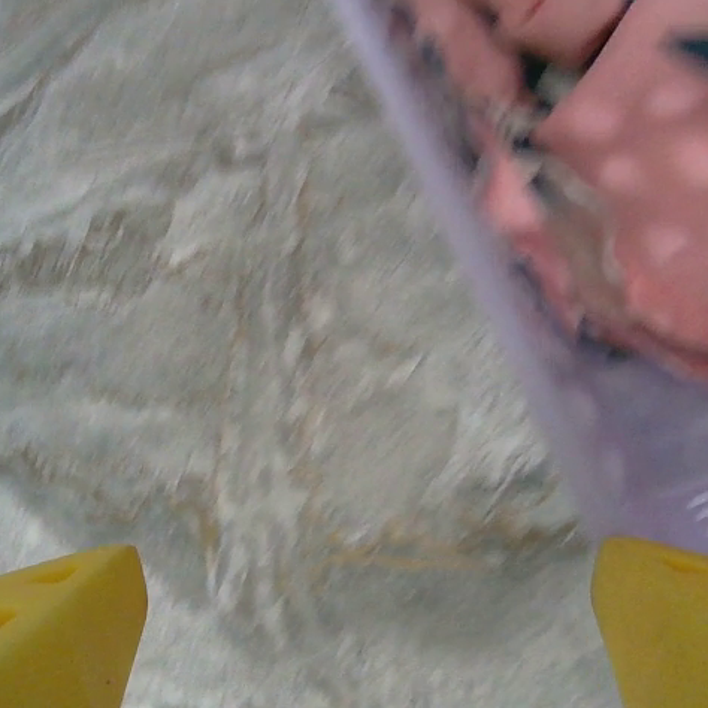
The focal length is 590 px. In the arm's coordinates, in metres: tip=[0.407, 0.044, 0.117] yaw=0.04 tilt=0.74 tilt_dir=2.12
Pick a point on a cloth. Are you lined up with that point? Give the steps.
Cloth: pixel (654, 129)
Spot straight below the gripper: (499, 514)
Gap right in the image ~ 0.053 m
Gap up in the image ~ 0.098 m
Image right, in the arm's axes = (cos(yaw), sin(yaw)) = (cos(0.04), sin(0.04)) = (0.999, 0.040)
Image up, in the arm's axes = (-sin(yaw), cos(yaw)) = (-0.040, 0.999)
Move = gap right * image right + gap up * image up = 0.053 * (0.999, 0.040) + 0.098 * (-0.040, 0.999) = (0.049, 0.100) m
Target = tip + move = (0.407, 0.044) + (0.049, 0.100) = (0.456, 0.144) m
Length of the move = sqrt(0.049**2 + 0.100**2) = 0.111 m
Lined up (within 0.02 m)? 0.111 >= 0.02, so no
